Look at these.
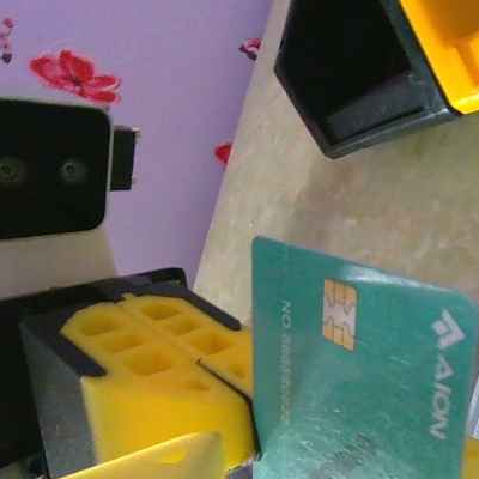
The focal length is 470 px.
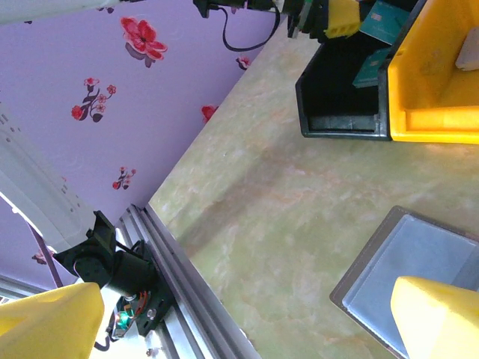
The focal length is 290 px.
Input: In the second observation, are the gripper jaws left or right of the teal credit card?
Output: left
